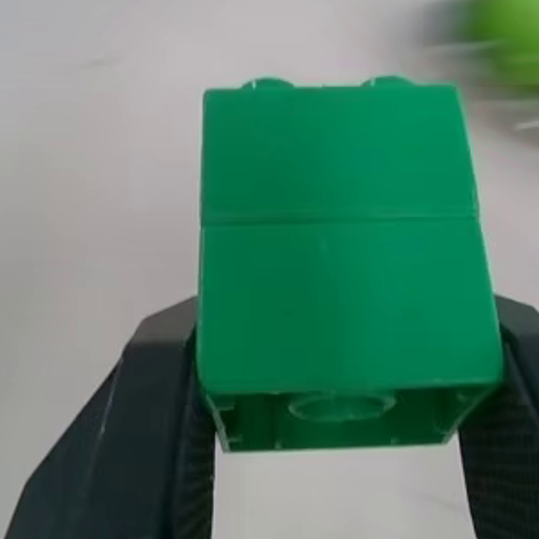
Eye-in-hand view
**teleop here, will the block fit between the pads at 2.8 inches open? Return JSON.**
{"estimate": true}

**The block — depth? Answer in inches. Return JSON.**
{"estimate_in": 3.0}

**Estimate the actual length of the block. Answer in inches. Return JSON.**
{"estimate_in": 1.8}

